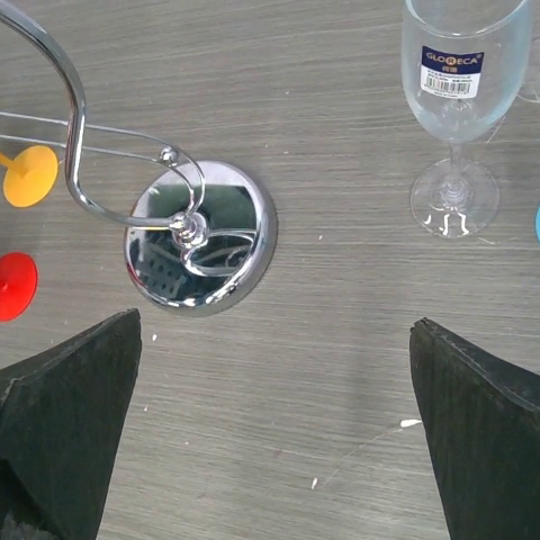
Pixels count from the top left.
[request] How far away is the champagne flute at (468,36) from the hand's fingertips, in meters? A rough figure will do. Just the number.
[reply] 0.14
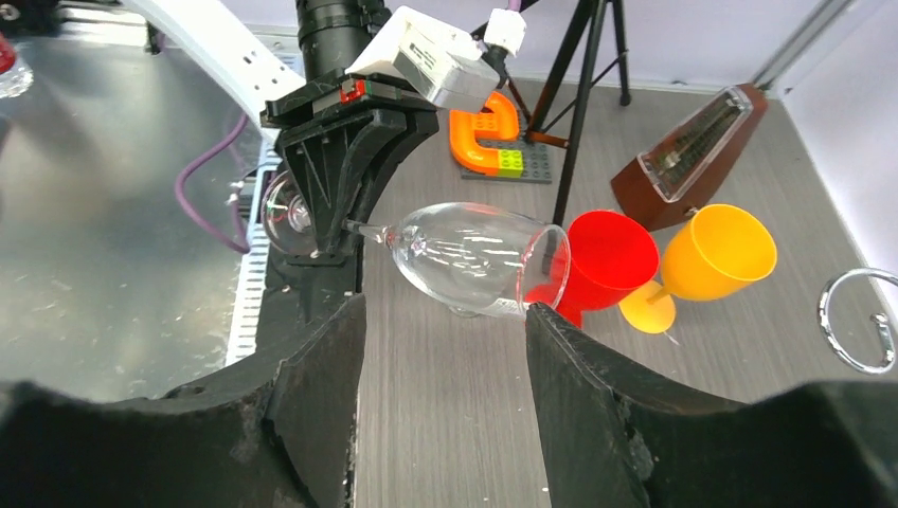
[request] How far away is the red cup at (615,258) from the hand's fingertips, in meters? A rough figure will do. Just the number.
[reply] 0.35
